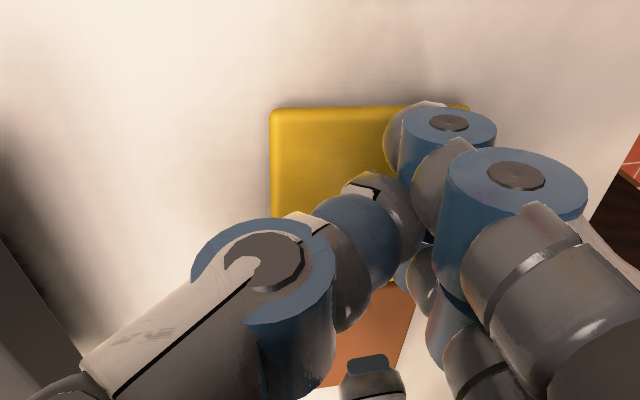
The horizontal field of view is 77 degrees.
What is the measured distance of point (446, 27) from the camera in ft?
0.346

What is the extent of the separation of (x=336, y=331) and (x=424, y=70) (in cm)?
7.4

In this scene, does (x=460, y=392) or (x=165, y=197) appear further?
(x=165, y=197)

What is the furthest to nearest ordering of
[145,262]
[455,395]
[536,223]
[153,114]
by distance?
[145,262] → [153,114] → [455,395] → [536,223]

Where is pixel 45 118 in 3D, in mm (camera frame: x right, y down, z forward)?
(-70, -21, 103)

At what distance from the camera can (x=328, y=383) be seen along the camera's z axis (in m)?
0.207

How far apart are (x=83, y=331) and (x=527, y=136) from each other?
179 mm

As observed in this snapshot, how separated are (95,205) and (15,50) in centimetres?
4.7

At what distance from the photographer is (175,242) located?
0.136 metres

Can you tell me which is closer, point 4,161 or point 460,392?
point 460,392

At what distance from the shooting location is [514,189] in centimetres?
6.8

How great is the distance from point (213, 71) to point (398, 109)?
2.02 inches

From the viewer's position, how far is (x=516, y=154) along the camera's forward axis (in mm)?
78

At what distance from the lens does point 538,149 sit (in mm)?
137

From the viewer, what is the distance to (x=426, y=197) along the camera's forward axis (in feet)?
0.271

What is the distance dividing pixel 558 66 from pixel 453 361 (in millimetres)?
92

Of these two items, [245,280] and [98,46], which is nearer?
[245,280]

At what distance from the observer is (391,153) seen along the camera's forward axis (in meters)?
0.103

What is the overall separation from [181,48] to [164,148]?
0.029 m

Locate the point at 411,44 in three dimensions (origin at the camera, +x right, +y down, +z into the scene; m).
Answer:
(0.024, -0.041, 0.107)

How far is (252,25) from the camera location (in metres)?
0.097

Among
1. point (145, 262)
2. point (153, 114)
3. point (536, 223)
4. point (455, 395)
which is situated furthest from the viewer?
point (145, 262)

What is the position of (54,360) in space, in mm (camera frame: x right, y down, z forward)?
(-85, 52, 129)
